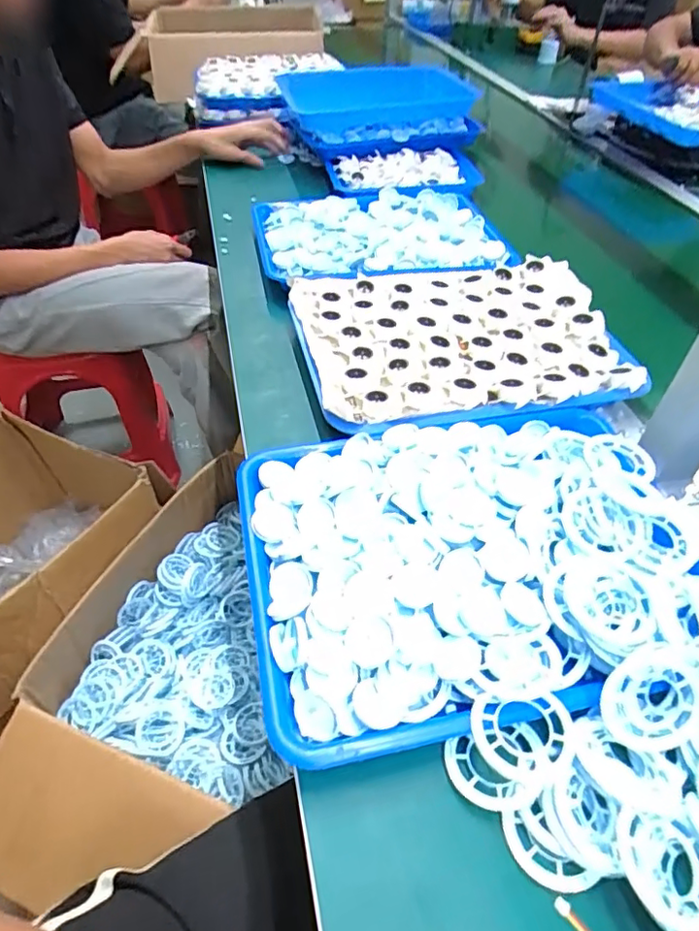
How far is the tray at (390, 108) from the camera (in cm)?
105.9
